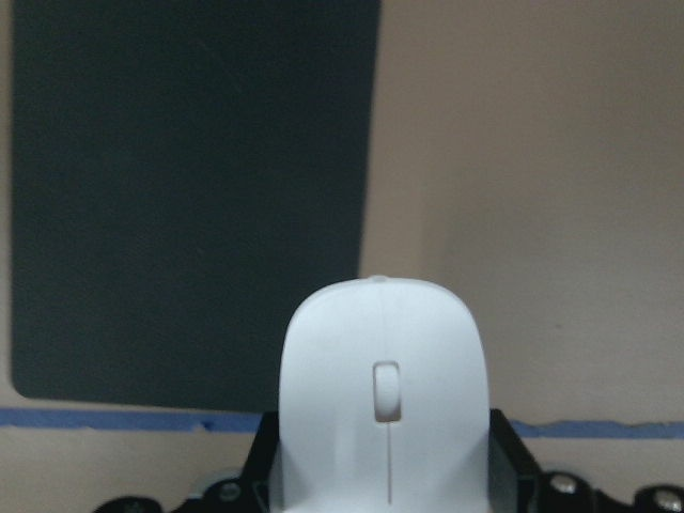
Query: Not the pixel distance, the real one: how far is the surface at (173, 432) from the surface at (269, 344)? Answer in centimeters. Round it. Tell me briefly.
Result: Roughly 6 cm in a straight line.
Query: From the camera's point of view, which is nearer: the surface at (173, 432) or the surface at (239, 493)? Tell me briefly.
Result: That would be the surface at (239, 493).
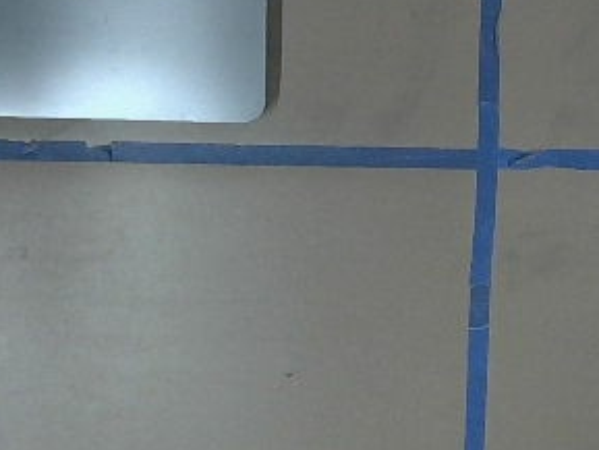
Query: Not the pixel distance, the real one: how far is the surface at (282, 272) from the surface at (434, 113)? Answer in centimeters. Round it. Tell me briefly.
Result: Roughly 11 cm in a straight line.
